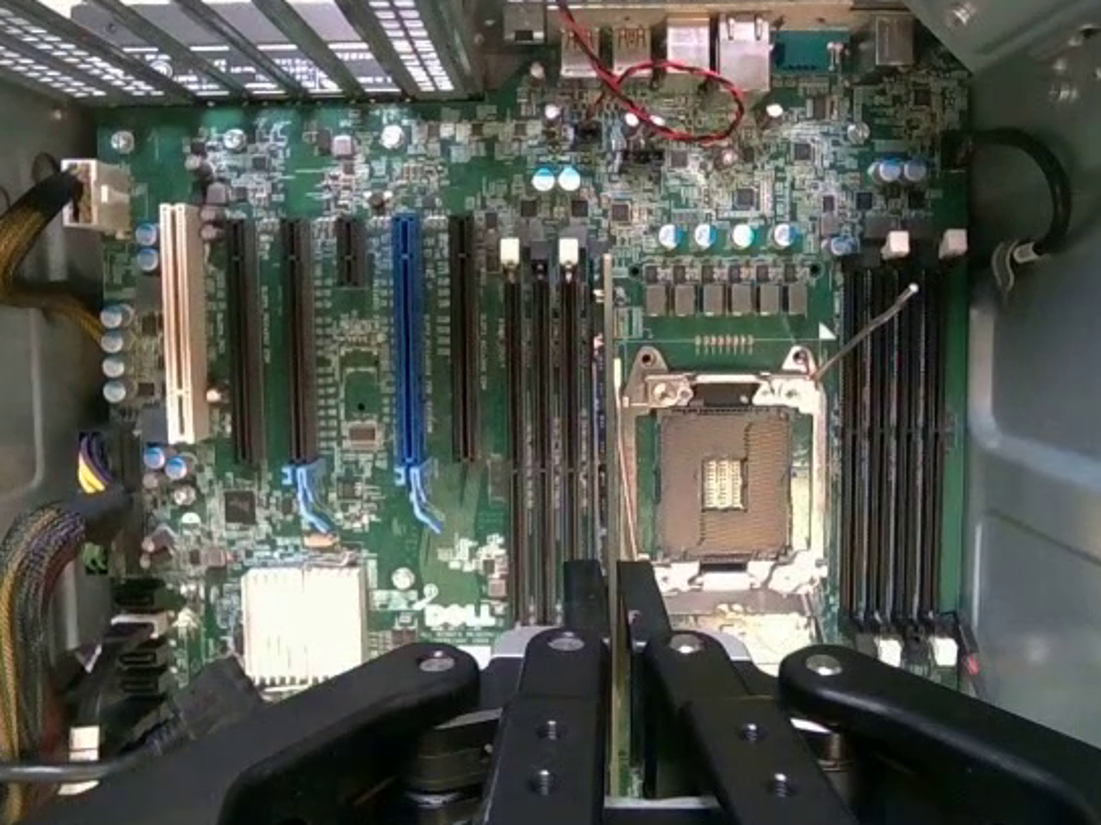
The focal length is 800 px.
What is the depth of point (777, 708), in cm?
9.0
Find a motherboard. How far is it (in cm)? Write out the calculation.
Pixel: (441, 351)
Opposite edges: (107, 376), (964, 350)
Apparent size = sqrt((964 - 107)^2 + (376 - 350)^2) = 857 px
Real size: about 32.0 cm
Distance = focal length * real size / apparent size = 800 * 32.0 / 857 = 29.9 cm
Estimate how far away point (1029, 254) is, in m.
0.262
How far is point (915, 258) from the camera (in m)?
0.283
